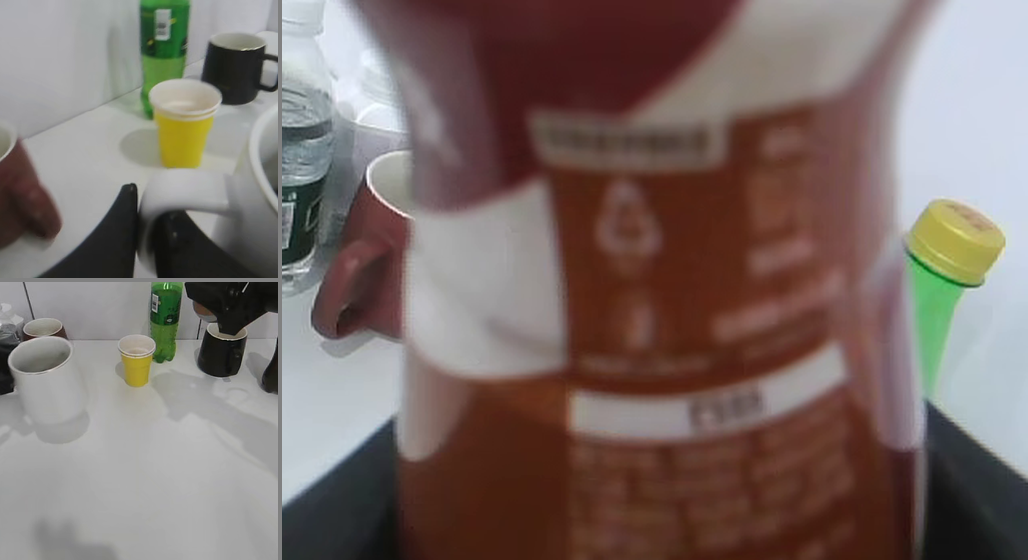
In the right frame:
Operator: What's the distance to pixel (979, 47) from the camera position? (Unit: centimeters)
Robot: 52.6cm
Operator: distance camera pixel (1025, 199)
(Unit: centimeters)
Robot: 54.0cm
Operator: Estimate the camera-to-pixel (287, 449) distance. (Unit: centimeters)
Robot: 43.6cm
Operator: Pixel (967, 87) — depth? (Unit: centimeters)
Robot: 53.6cm
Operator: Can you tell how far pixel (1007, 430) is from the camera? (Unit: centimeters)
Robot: 59.8cm
